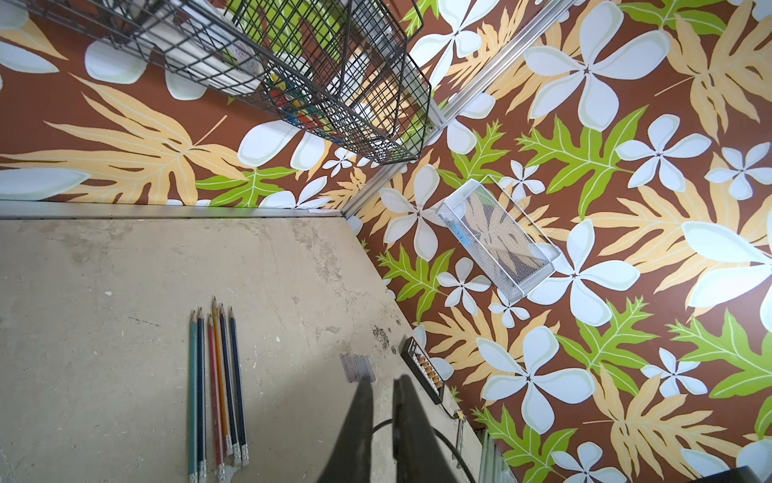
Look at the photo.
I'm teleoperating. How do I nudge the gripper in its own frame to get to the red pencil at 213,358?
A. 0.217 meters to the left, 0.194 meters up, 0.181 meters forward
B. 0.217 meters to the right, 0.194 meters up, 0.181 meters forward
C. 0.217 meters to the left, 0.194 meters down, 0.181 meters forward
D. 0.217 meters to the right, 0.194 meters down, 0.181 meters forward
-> C.
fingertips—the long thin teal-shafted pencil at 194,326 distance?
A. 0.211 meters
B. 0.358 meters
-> B.
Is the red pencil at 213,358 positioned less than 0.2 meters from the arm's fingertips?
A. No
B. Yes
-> A.
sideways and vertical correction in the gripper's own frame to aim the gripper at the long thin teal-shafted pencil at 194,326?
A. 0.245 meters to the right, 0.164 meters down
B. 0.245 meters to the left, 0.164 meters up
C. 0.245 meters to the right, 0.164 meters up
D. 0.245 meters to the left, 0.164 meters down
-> D.
